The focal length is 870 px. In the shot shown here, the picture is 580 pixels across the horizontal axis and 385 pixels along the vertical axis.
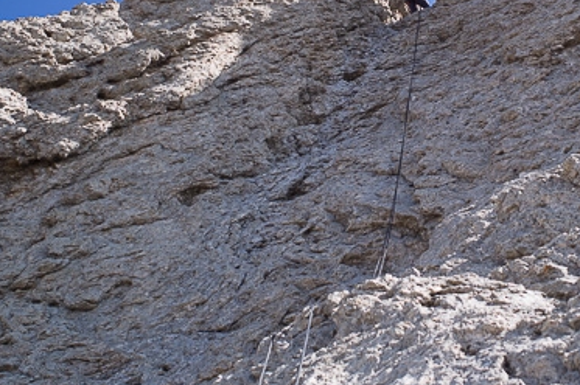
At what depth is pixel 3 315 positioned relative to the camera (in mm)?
9148

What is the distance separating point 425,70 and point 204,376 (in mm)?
5621

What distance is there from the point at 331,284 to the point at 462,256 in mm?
1584

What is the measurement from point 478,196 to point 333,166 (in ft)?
7.39

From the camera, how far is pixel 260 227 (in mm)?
9282

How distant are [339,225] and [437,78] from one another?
3.16 m

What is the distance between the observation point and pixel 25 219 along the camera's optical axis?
34.1ft

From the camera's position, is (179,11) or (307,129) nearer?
(307,129)

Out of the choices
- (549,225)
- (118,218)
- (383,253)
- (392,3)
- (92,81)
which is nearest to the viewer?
(549,225)

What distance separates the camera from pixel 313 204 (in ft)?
30.6

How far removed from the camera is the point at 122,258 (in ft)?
30.8

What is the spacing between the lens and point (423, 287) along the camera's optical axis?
6593 mm

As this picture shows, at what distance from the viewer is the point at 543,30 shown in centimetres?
1032

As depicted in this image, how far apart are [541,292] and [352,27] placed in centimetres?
791

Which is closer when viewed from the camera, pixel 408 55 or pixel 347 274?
pixel 347 274

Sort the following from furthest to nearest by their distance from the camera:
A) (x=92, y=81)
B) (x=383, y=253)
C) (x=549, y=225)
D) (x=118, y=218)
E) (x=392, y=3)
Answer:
(x=392, y=3)
(x=92, y=81)
(x=118, y=218)
(x=383, y=253)
(x=549, y=225)

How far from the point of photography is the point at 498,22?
11500 millimetres

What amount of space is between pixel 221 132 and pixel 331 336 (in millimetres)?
4532

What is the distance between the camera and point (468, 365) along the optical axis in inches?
219

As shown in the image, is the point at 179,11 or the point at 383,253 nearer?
the point at 383,253

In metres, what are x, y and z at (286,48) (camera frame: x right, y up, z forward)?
(-0.04, 2.04, 12.34)

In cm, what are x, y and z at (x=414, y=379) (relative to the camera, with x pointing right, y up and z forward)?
(81, -119, 568)

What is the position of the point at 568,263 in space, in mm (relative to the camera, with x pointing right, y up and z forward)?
(2041, -526, 6277)
